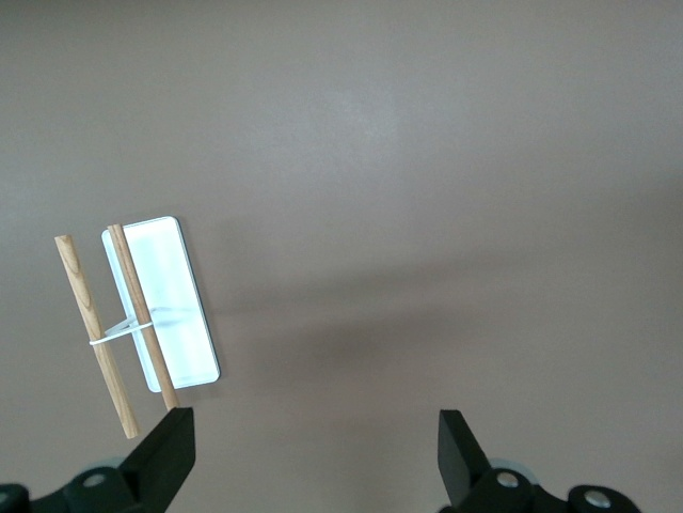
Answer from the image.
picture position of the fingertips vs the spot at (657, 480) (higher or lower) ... higher
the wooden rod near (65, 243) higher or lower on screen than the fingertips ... higher
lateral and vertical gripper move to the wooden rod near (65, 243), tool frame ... left by 28.4 cm, then up by 5.7 cm
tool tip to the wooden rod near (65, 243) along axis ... 27.2 cm
